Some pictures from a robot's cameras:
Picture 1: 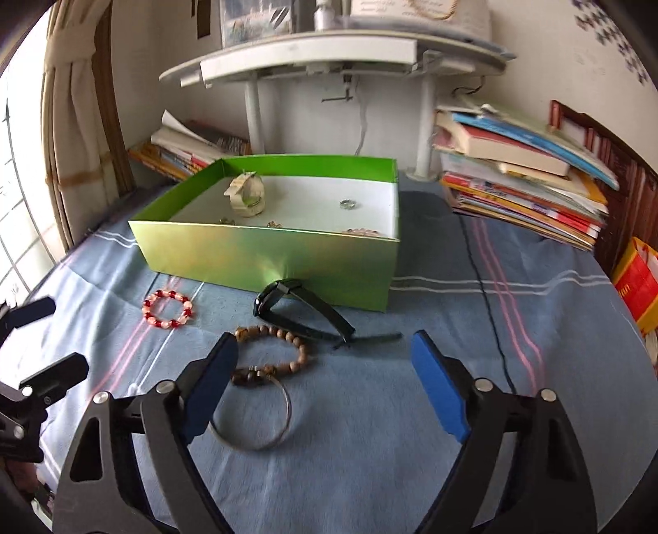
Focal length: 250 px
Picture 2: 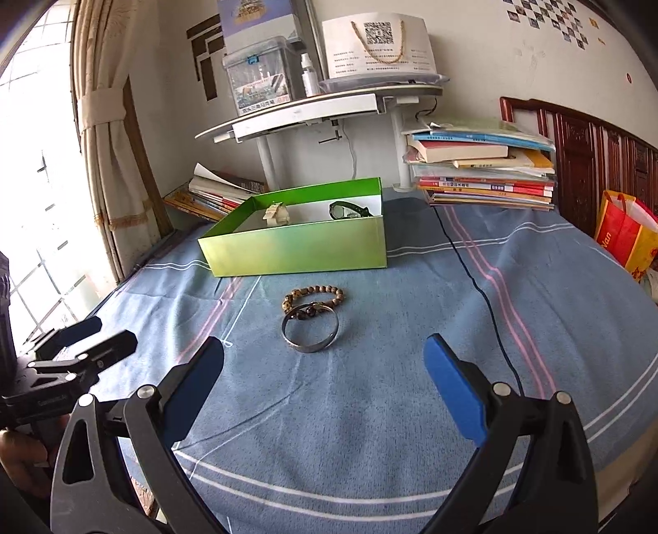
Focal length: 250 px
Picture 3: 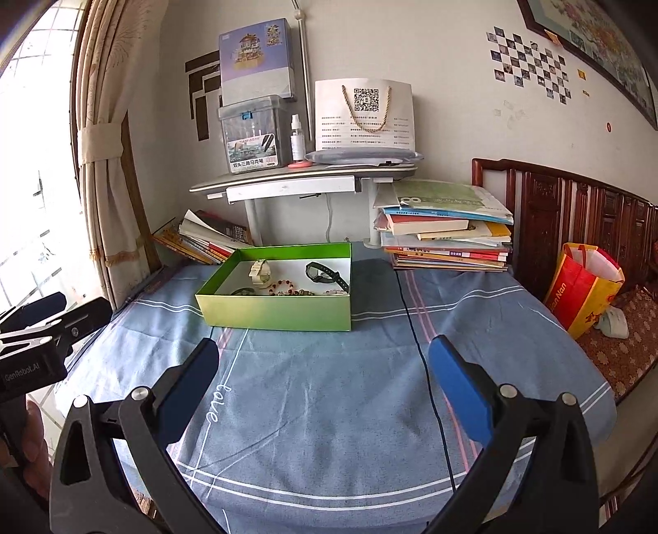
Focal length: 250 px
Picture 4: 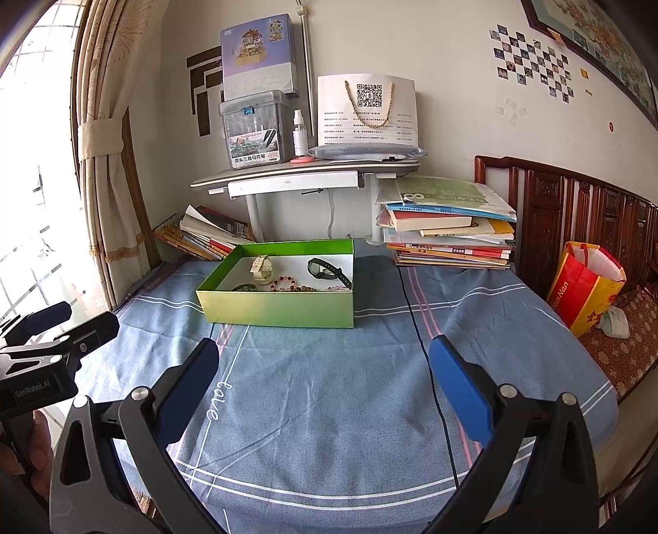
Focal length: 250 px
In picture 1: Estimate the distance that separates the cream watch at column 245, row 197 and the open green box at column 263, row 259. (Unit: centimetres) Around 16.0cm, point to point.
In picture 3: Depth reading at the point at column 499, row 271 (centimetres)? The point at column 499, row 271 sits about 50.4cm away.
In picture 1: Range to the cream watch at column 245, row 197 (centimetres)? That's 32.0cm.
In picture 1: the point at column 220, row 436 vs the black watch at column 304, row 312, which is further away That would be the black watch at column 304, row 312.
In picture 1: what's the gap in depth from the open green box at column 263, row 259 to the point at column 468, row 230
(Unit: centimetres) My estimate is 9.5cm.
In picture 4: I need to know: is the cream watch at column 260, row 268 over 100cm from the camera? No.
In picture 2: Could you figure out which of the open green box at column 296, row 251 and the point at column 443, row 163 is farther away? The point at column 443, row 163 is further away.
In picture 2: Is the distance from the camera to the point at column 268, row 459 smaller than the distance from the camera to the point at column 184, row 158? Yes.
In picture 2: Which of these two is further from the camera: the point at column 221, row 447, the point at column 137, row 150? I'd go with the point at column 137, row 150.
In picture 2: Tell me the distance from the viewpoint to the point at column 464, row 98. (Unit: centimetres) Approximately 49.1cm.
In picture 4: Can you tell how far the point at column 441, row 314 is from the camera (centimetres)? It's about 41.0cm away.
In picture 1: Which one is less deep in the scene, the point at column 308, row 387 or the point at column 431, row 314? It's the point at column 308, row 387.
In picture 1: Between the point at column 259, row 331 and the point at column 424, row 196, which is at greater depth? I think the point at column 424, row 196.
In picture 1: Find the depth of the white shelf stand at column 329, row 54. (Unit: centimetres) Maybe 18.8cm.
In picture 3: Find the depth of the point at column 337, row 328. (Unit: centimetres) Looks like 41.0cm.
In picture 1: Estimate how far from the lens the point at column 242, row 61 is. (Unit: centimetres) Roughly 20.2cm from the viewpoint.
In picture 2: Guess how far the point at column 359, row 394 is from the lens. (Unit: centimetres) 18.6cm, roughly.
